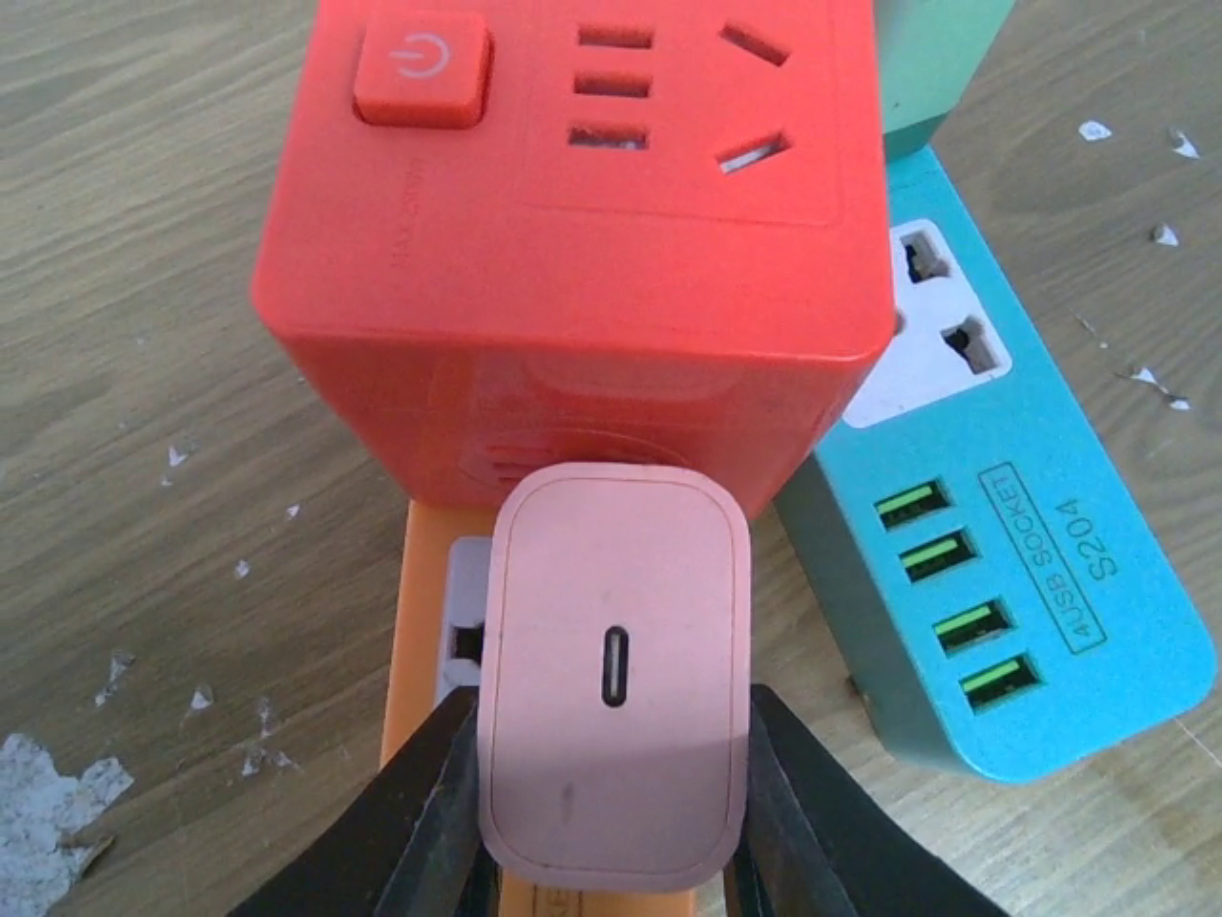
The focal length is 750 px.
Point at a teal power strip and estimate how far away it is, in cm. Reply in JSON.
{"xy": [1012, 616], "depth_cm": 11.6}
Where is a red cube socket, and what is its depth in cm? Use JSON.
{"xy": [575, 230], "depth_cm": 6.5}
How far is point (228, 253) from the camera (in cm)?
16.4
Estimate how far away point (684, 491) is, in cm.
7.8
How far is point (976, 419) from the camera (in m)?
0.123
